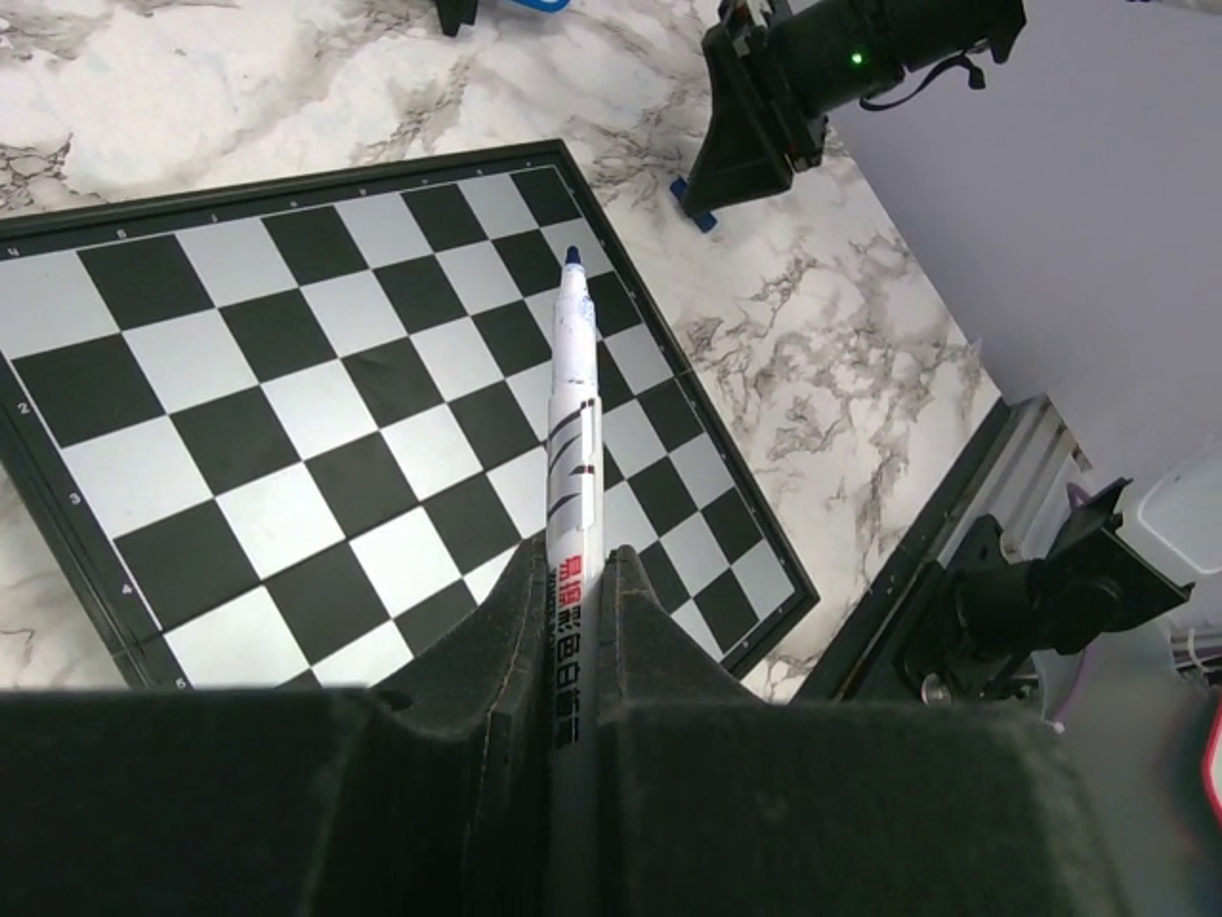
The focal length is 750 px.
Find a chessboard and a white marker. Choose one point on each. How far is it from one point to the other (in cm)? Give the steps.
Chessboard: pixel (344, 402), depth ≈ 31.7 cm
White marker: pixel (573, 411), depth ≈ 13.4 cm
Difference in the image plane ≈ 10.9 cm
Depth difference = 31.7 − 13.4 = 18.3 cm
Distance = √(difference in the image plane² + depth difference²) = √(10.9² + 18.3²) = 21.3 cm
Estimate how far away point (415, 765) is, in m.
0.04
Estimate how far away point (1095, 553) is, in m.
0.45
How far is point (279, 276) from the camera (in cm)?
31.9
